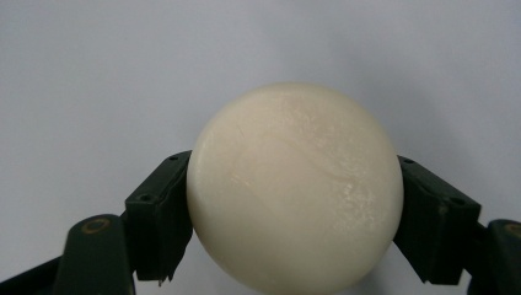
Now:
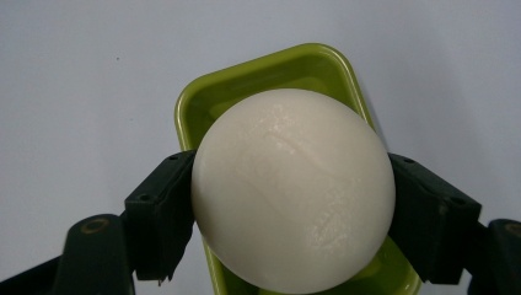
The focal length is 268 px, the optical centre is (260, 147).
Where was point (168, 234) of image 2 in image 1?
on the gripper
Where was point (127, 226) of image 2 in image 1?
on the gripper
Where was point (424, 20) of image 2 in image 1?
out of view
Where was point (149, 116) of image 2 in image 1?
out of view
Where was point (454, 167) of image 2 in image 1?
out of view
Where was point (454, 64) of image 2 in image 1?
out of view
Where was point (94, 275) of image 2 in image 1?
on the gripper
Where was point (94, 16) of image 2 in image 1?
out of view
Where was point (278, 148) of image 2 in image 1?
moved
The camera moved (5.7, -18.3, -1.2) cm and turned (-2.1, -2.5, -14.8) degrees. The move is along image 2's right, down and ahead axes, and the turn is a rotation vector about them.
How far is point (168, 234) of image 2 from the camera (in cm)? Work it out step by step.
Match in image 1: it moves with the camera, so can't triangulate
Estimated depth ≈ 7.1 cm
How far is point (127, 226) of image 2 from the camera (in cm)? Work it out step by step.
Match in image 1: it moves with the camera, so can't triangulate
Estimated depth ≈ 6.6 cm
